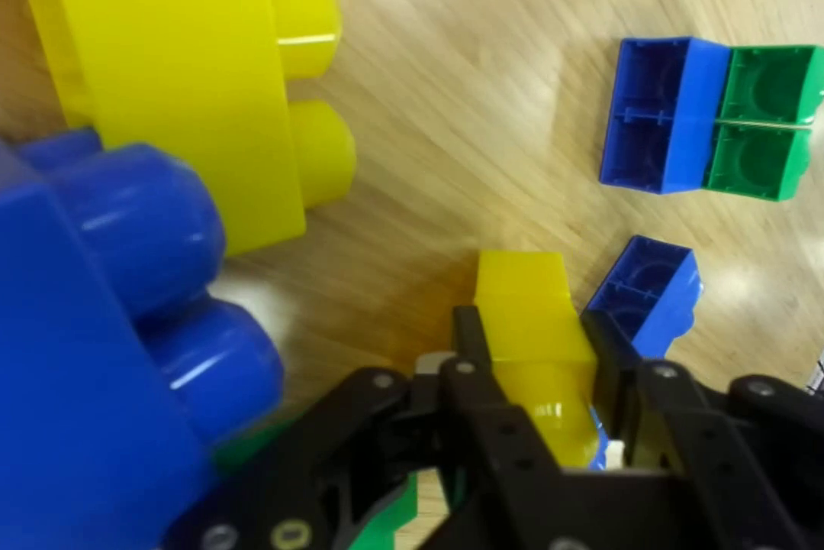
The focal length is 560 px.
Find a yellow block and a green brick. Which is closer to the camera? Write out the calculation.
Yellow block: at (167, 69), depth ≈ 10.2 cm
Green brick: at (777, 73), depth ≈ 23.5 cm
Comparison: 10.2 < 23.5
Closer to the camera: yellow block
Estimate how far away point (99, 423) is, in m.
0.084
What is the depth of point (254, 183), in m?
0.120
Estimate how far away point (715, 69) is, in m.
0.238
